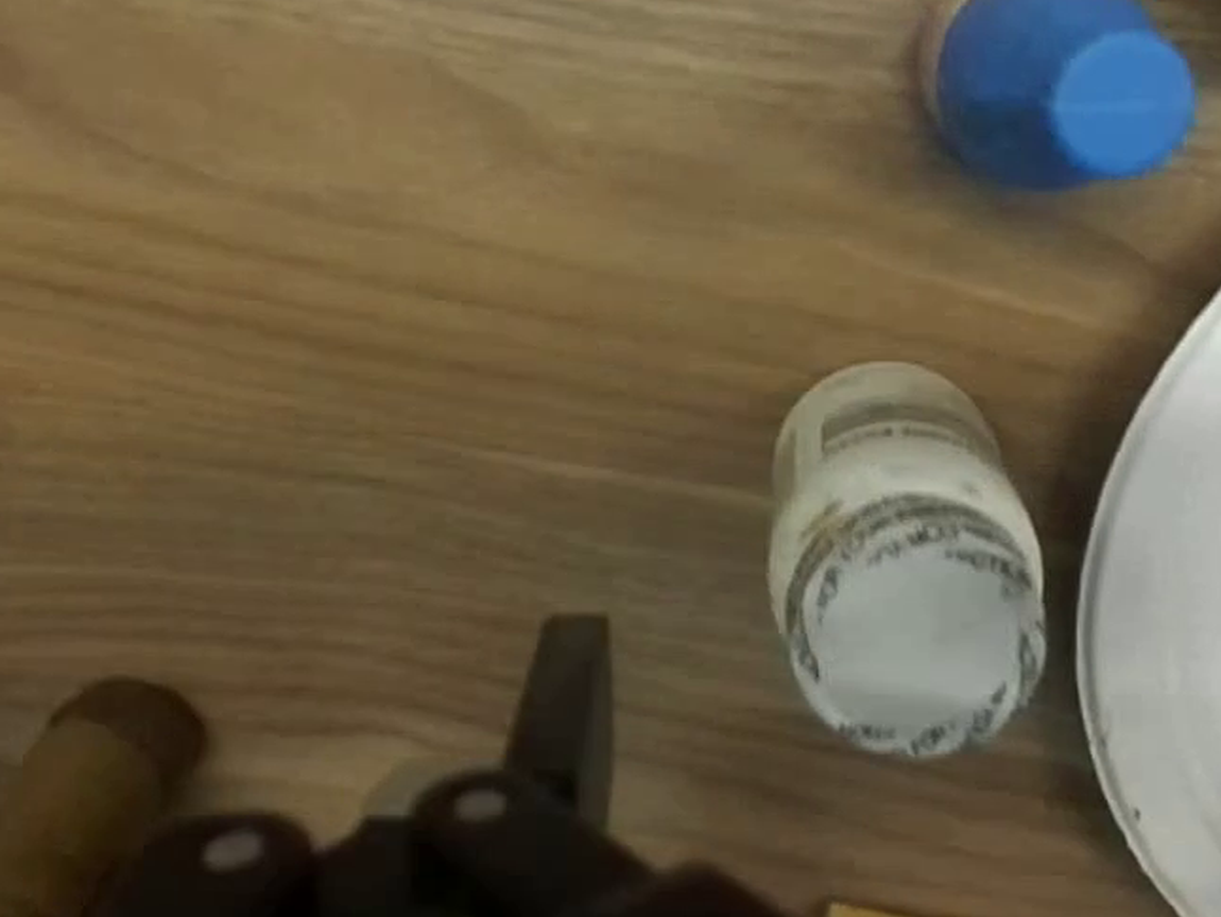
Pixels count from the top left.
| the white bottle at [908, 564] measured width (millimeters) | 43 |
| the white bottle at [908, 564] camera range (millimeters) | 207 |
